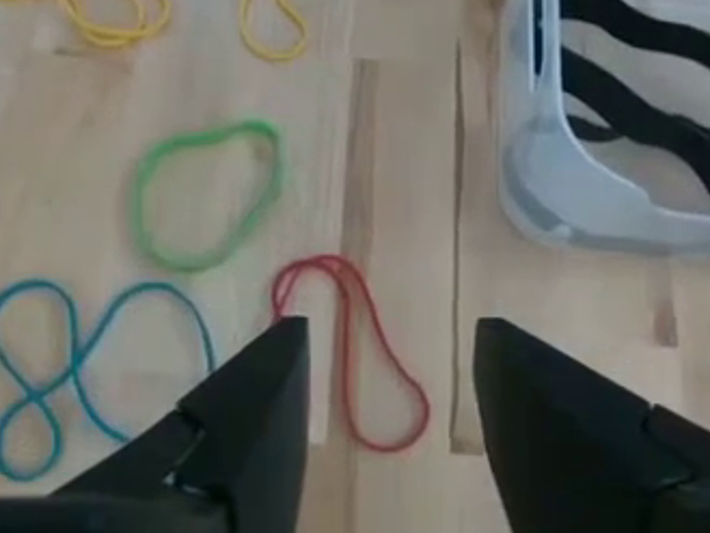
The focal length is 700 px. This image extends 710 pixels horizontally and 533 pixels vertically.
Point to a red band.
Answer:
(357, 348)

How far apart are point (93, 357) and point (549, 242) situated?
0.174 m

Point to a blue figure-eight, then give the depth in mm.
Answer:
[76, 359], 244 mm

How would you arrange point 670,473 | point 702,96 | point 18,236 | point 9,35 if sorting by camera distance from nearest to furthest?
1. point 670,473
2. point 18,236
3. point 9,35
4. point 702,96

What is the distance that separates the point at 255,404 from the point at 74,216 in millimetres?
210

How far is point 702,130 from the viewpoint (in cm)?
27.7

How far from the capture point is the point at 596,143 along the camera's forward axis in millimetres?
289

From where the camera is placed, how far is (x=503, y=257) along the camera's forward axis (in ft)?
0.894

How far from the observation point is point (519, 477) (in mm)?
92

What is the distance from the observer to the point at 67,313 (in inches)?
9.78

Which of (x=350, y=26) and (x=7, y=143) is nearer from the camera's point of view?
(x=7, y=143)

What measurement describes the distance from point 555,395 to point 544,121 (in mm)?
161

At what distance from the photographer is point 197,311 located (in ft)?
0.832

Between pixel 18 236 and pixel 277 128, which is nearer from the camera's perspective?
pixel 18 236

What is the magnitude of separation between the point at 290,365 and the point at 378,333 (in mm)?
174

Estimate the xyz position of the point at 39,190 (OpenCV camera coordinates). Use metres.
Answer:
(-0.118, -0.028, 0.260)

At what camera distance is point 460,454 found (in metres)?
0.250

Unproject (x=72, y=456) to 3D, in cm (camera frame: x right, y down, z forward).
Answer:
(-9.5, 6.3, 23.6)

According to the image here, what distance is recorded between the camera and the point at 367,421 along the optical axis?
0.820ft
